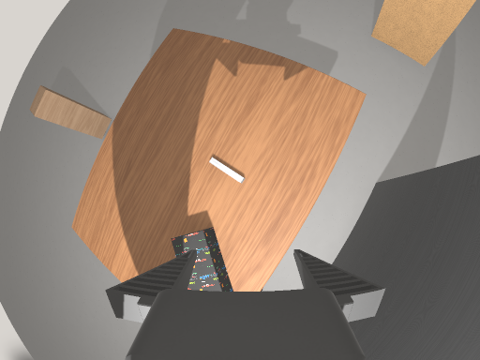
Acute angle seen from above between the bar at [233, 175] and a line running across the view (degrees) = 34 deg
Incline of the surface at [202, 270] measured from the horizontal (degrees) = 0 deg
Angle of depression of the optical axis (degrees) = 76 deg
